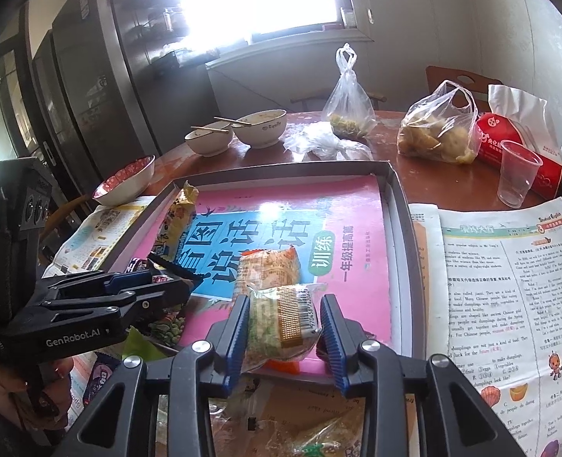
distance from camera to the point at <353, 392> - 6.2 centimeters.
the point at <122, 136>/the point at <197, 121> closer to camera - The point at <122, 136>.
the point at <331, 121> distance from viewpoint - 42.7 centimeters.
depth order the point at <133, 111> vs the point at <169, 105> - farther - The point at <169, 105>.
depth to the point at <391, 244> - 18.4 centimeters.
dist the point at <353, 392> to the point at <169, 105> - 117.2 centimeters.
